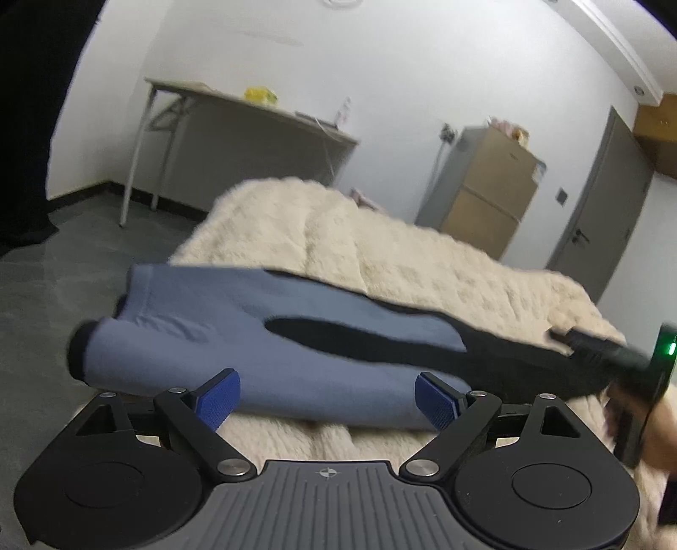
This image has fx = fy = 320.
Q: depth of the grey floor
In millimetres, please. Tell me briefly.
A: Roughly 844 millimetres from the viewpoint.
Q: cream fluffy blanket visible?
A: Yep.
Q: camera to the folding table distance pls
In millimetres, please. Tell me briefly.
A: I'd estimate 1023 millimetres.
